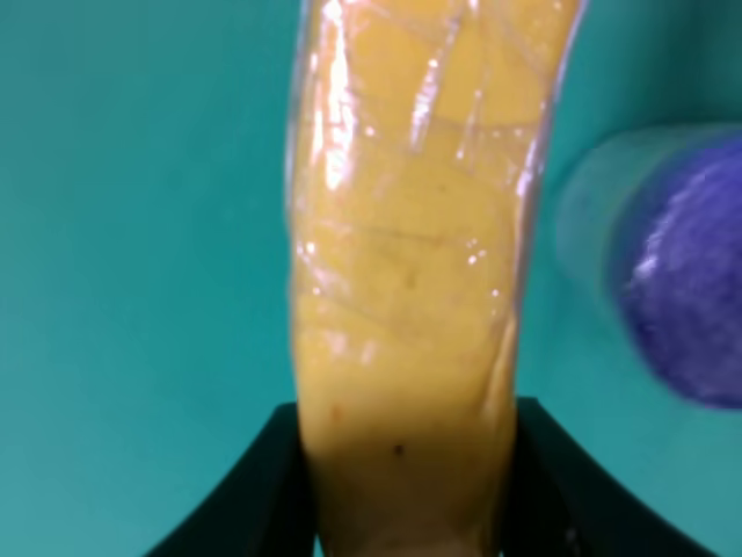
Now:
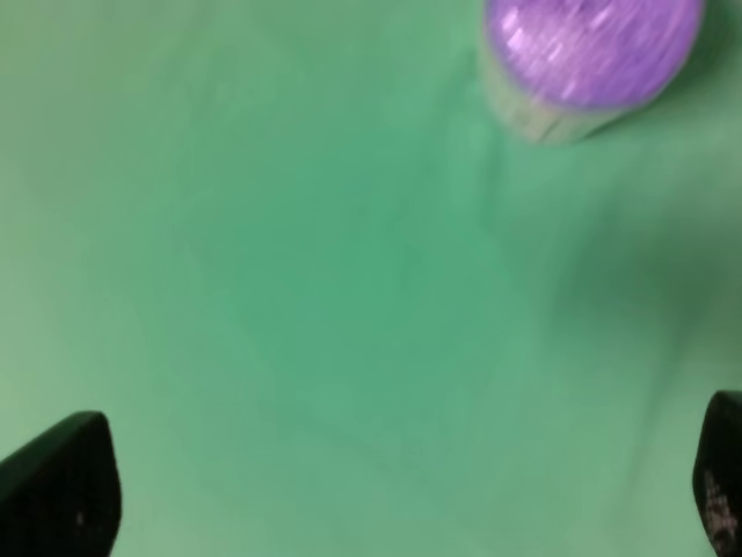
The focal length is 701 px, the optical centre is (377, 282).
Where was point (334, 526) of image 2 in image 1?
out of view
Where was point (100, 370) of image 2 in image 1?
[77, 503]
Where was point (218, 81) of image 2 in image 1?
[223, 184]
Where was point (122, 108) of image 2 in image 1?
[104, 207]
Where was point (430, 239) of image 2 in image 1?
hidden
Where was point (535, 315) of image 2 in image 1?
hidden
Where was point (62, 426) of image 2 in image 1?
on the gripper
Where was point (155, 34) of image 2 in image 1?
[147, 120]
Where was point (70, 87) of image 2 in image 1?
[40, 177]
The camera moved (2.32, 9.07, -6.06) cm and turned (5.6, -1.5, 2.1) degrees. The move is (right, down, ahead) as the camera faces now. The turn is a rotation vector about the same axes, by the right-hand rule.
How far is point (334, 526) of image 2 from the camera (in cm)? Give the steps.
Match in image 1: out of view, so can't triangulate
Depth by eye ≈ 36.7 cm
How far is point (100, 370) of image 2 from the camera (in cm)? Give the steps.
Match in image 1: (77, 503)
Lens distortion: small
With the camera's turn undone = (77, 503) rotated by (-5.6, 1.5, -2.1) degrees = (98, 589)
Parallax in y = 589 − 370 = 219 px
Pixels from centre = 589 − 282 = 307 px
Depth = (focal length × move down − pixels from centre × move ahead) / parallax = (701 × 9.07 − 307 × (-6.06)) / 219 = (6358.07 − (-1860.42)) / 219 = 8218.49 / 219 = 37.5 cm
